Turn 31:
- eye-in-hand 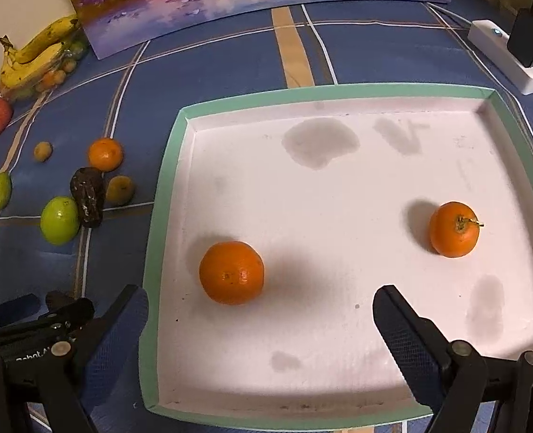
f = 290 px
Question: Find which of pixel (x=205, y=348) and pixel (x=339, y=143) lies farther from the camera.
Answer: Between pixel (x=205, y=348) and pixel (x=339, y=143), the greater distance from the camera belongs to pixel (x=339, y=143).

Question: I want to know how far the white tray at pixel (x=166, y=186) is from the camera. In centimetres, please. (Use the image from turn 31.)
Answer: In camera coordinates, the white tray at pixel (x=166, y=186) has a depth of 20.5 cm.

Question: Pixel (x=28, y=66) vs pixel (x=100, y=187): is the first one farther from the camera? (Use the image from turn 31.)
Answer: Yes.

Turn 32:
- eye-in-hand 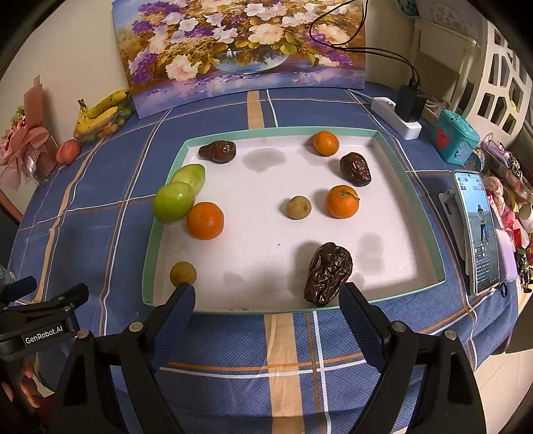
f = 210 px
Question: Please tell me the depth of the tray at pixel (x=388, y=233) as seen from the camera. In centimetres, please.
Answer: Seen from the camera, the tray at pixel (x=388, y=233) lies at a depth of 19.7 cm.

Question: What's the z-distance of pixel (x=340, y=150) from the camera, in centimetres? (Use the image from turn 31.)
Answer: Seen from the camera, pixel (x=340, y=150) lies at a depth of 21.6 cm.

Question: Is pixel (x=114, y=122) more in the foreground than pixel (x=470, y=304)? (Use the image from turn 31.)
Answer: No.

